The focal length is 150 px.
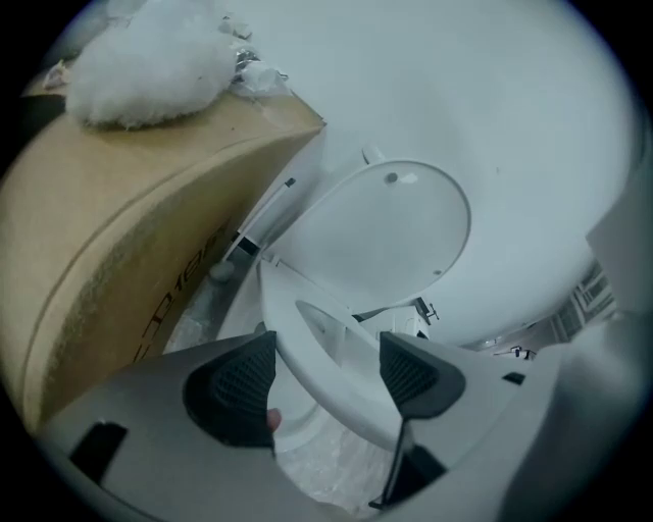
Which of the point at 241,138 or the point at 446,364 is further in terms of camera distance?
the point at 241,138

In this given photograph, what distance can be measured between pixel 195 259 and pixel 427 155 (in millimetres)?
580

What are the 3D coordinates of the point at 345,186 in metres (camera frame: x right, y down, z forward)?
(0.027, -0.113, 0.220)

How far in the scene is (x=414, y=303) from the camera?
84.5 cm

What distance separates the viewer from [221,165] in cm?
8.1

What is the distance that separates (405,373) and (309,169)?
1.598 ft

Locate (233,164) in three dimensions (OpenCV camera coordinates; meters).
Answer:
(-0.071, -0.073, 0.095)

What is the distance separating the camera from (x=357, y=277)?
0.372 meters

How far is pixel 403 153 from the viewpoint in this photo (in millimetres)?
339

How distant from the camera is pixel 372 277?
368mm

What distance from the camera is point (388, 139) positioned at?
32.1 centimetres

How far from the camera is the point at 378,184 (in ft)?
0.705

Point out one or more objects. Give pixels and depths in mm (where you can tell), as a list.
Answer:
- cardboard box [134, 225]
- raised lid [378, 236]: 283 mm

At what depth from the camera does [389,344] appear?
0.077 m

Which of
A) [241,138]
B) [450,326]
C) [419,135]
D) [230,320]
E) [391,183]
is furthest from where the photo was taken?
[450,326]

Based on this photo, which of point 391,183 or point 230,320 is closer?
point 391,183

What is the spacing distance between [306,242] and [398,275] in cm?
23.5

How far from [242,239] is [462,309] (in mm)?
1508
